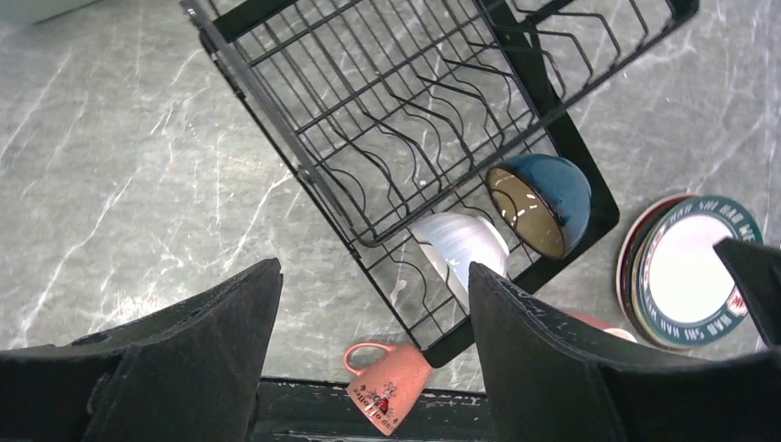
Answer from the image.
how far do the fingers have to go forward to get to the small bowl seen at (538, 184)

18.6 centimetres

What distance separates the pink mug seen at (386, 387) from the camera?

43.0 centimetres

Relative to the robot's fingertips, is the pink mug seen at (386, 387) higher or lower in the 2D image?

Lower

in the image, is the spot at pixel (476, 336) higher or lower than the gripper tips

Lower

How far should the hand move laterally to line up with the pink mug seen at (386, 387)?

Right by 0.2 centimetres

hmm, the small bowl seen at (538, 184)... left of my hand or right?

Right

